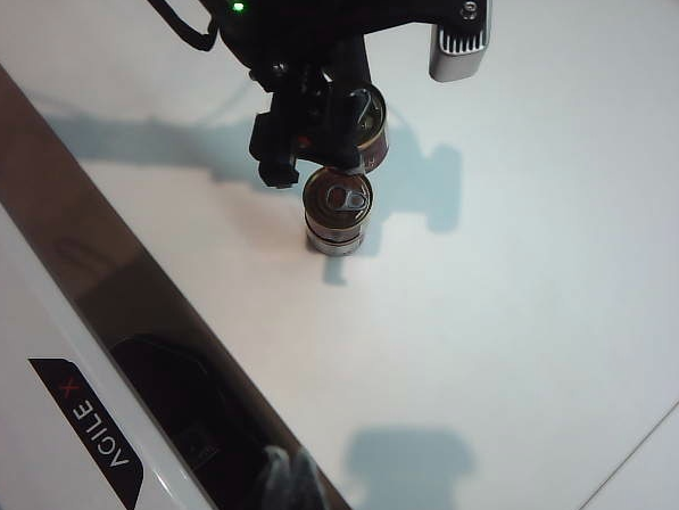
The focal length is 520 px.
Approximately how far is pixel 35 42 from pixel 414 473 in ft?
1.755

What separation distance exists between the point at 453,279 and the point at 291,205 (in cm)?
15.9

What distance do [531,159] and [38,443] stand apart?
1.599 ft

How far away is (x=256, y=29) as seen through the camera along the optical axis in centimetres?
24.2

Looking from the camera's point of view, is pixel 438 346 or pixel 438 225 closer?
pixel 438 346

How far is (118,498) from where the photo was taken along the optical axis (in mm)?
395

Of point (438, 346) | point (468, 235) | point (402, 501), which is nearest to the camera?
point (402, 501)

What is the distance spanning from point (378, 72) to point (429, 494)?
1.265 feet

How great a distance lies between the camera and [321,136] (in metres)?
0.254

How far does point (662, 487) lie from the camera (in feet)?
1.333

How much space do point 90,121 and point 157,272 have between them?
0.164 meters

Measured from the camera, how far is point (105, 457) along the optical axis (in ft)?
1.326

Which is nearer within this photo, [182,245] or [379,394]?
[379,394]

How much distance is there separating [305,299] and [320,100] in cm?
22.2

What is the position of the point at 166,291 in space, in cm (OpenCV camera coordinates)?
(-15.2, 3.3, 45.6)

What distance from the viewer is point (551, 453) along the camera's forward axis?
41.2cm

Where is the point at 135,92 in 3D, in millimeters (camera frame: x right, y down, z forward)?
(-196, -156, 502)

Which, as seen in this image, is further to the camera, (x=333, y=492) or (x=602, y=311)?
(x=602, y=311)

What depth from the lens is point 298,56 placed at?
9.99 inches

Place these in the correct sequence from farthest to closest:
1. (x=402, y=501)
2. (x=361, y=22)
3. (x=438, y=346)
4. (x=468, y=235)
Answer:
(x=468, y=235) → (x=438, y=346) → (x=402, y=501) → (x=361, y=22)

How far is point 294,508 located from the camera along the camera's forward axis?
0.265 feet

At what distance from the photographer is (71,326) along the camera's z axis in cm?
43.9

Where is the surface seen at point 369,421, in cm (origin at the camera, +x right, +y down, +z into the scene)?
(2.4, 13.4, 41.6)
